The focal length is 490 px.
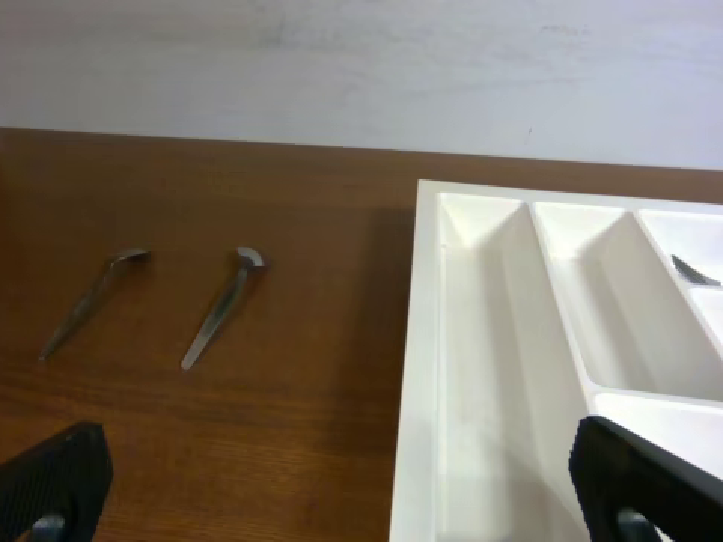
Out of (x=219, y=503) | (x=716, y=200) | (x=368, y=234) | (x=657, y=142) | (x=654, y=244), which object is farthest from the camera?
(x=657, y=142)

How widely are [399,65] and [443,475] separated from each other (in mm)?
447

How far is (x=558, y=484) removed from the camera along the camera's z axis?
0.254 metres

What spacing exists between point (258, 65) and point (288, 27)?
0.055 m

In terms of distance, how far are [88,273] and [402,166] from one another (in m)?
0.347

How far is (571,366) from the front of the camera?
0.264 m

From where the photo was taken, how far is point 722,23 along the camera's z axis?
1.652 feet

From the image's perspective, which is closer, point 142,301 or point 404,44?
point 142,301

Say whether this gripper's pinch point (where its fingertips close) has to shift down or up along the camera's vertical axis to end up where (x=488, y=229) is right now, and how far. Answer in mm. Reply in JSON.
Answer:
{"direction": "up", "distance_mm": 69}

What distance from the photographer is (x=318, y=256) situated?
42.0cm

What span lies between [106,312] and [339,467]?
21.3 cm

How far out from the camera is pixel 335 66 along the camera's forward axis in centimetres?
55.7

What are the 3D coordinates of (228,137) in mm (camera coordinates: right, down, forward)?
(-170, -170, 616)

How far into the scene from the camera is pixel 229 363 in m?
0.319

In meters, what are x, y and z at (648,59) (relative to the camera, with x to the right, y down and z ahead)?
(0.306, -0.226, 0.528)

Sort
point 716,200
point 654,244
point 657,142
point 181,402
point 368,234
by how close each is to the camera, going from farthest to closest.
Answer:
point 657,142 → point 716,200 → point 368,234 → point 654,244 → point 181,402

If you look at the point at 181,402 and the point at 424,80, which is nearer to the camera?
the point at 181,402

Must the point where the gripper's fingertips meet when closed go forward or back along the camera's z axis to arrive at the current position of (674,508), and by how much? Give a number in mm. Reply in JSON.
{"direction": "back", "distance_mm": 26}

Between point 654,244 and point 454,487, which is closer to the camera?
point 454,487

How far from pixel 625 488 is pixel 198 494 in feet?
0.733

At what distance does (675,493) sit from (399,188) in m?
0.471

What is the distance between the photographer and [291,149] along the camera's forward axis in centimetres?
60.2

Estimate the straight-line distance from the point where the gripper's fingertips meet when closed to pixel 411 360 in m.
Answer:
0.165

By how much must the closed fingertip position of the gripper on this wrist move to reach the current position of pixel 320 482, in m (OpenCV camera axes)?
(-0.018, 0.077, 0.160)

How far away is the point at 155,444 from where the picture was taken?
268 millimetres

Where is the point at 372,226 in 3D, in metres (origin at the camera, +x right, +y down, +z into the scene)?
(0.010, -0.042, 0.464)

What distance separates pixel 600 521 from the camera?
3.43 inches
